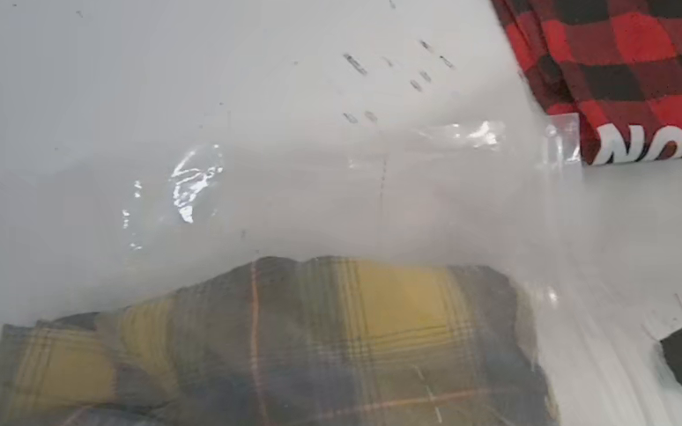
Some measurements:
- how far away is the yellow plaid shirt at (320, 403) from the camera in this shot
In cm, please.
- It's 24.2 cm away.
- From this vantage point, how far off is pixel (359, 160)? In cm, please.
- Depth: 37.3 cm.
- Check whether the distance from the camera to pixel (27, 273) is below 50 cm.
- yes
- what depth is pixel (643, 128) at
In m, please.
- Around 0.339 m.
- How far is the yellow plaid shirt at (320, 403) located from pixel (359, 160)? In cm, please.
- Straight line: 16.8 cm.
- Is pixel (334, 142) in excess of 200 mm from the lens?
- yes
